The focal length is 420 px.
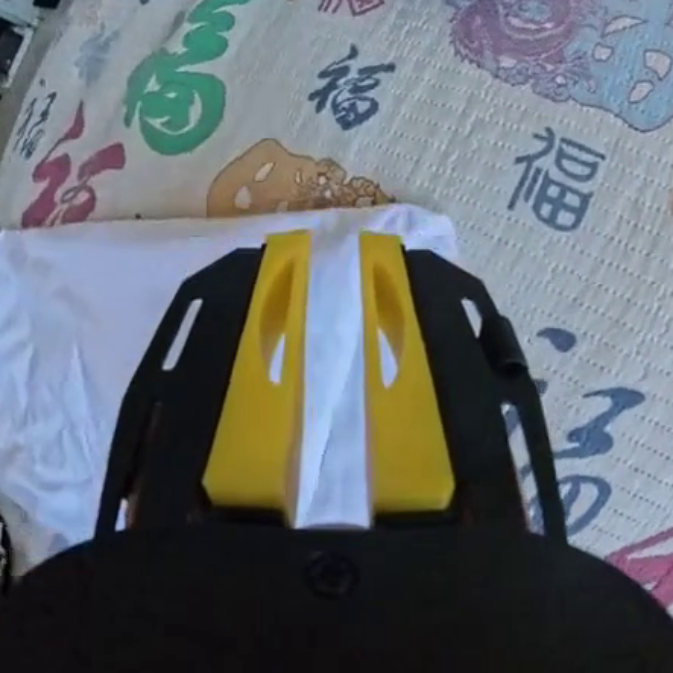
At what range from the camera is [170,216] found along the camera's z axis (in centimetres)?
34.4

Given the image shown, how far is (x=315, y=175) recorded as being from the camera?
11.34 inches

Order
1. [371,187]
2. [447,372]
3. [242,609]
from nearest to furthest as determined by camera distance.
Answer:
[242,609], [447,372], [371,187]

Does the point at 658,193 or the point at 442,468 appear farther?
the point at 658,193

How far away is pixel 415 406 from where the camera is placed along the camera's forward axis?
76mm

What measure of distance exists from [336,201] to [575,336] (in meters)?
0.178

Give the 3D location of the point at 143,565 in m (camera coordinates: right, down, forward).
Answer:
(-0.025, 0.032, 0.051)

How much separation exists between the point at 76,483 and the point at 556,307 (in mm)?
486

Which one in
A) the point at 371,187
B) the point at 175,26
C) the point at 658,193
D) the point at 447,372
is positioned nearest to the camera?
the point at 447,372

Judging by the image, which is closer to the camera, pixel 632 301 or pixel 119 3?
pixel 632 301

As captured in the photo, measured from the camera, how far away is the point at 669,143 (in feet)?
0.632

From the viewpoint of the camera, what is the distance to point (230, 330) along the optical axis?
0.087 meters

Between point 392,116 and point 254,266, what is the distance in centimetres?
21.7

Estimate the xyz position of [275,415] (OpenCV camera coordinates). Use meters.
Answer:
(-0.011, 0.014, 0.075)

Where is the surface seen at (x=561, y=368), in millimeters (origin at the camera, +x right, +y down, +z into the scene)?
(131, 23, 231)

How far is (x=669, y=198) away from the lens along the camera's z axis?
19.7 centimetres

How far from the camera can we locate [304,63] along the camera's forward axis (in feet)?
0.941

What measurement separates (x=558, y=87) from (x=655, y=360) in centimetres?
17.8

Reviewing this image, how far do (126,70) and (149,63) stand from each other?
0.158 ft

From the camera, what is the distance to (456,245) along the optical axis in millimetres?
251

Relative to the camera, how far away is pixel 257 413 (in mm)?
75

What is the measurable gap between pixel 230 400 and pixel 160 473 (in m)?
0.018

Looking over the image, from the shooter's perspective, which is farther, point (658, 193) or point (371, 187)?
point (371, 187)
